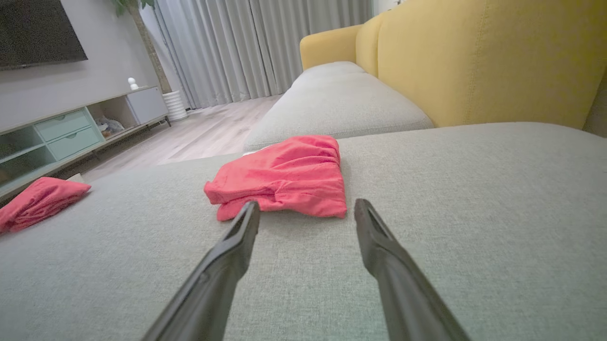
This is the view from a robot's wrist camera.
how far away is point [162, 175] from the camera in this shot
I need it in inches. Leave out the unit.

17.7

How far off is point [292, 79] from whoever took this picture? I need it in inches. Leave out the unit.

141.0

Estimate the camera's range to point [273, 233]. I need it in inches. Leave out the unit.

9.7

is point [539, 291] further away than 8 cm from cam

yes

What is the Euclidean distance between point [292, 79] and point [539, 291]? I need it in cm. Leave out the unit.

386.5

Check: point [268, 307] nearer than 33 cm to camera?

yes

